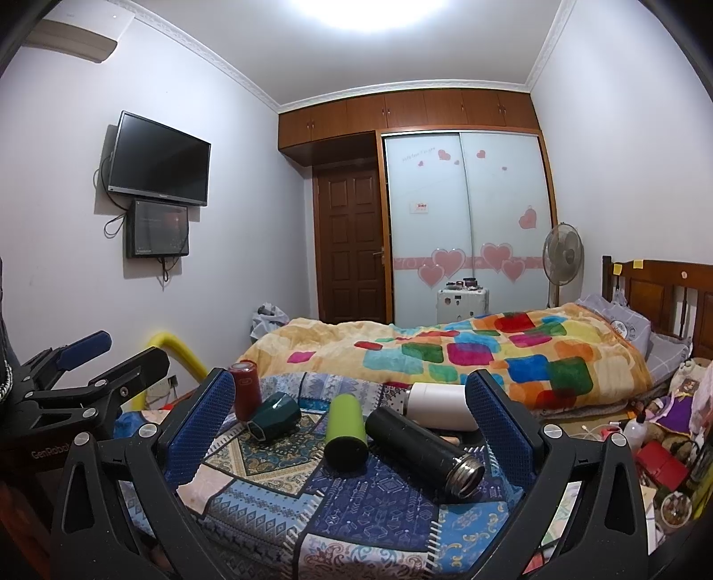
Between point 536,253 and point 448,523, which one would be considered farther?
point 536,253

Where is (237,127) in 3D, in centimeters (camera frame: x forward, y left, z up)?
(177.6, 88.7, 134.5)

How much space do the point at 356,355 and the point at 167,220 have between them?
1195mm

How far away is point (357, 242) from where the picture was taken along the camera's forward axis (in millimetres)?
2965

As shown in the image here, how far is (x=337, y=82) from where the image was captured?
196.5 cm

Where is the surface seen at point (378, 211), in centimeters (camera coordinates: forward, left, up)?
(285.0, -31.8, 90.5)

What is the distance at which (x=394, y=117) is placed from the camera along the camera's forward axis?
2065mm

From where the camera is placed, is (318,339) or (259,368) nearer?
(259,368)

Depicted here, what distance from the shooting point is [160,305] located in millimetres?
1230

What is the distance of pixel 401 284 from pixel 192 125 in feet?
6.634

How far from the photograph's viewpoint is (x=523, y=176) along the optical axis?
1.838 m

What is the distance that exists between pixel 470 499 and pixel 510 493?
57 millimetres

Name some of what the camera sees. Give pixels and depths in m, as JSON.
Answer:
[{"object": "red cup", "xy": [244, 390], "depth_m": 0.456}, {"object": "white bottle", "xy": [441, 403], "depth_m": 0.413}, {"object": "colourful blanket", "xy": [468, 352], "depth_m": 0.863}, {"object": "black flask", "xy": [423, 451], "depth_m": 0.306}, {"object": "lime green tumbler", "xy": [345, 432], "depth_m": 0.352}, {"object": "patterned cloth", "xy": [356, 513], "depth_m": 0.255}]

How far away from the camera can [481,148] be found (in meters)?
1.914

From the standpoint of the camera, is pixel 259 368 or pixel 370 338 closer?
pixel 259 368

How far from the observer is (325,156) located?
272.6cm

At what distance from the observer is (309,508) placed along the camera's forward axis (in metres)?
0.265

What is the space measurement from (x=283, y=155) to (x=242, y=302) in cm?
160.8
